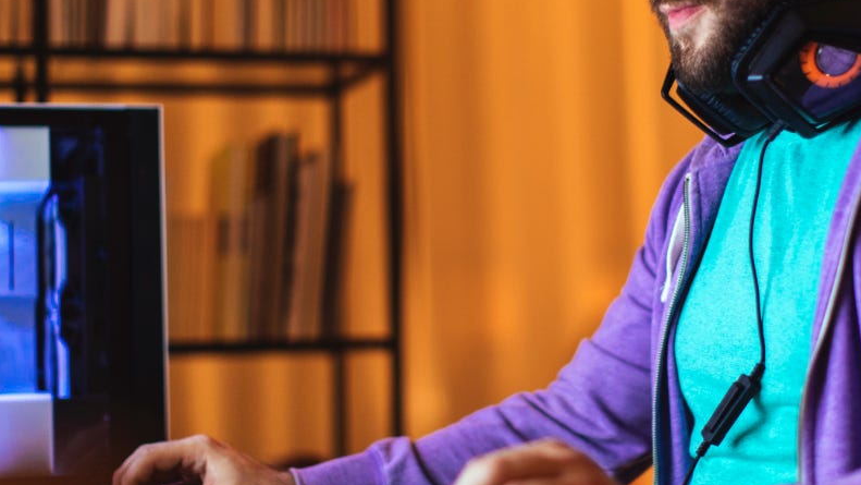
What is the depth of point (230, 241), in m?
2.49
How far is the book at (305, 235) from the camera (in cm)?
249.8
